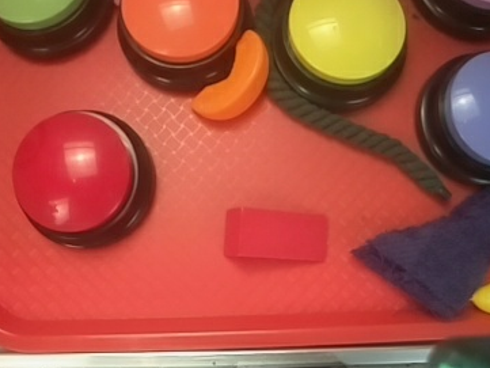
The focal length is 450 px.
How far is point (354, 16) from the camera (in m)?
0.26
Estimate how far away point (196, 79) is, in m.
0.28
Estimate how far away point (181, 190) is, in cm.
28.8
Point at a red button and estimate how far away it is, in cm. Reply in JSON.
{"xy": [75, 173], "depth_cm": 25.4}
